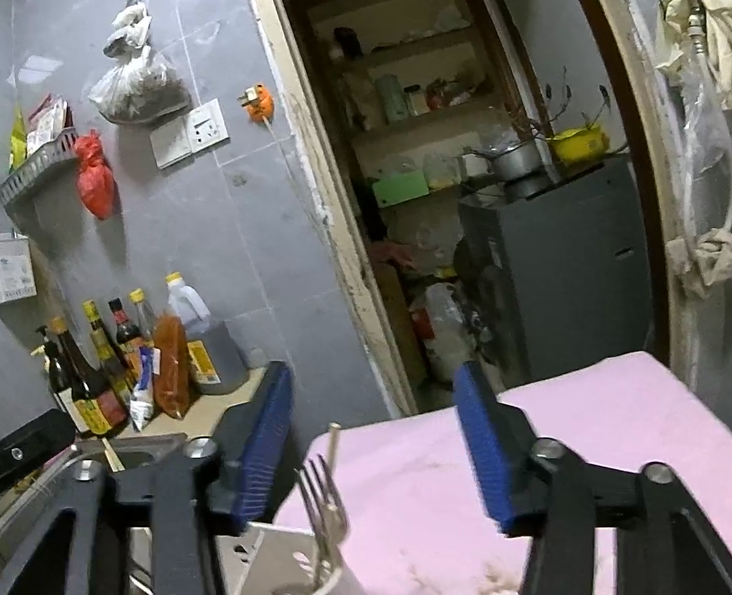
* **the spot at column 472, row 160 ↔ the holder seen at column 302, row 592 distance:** 1906mm
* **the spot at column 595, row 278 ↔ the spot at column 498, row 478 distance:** 1209mm
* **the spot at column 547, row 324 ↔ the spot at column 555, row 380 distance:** 728mm
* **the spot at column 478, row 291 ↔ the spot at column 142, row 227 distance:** 1281mm
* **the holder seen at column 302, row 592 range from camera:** 172mm
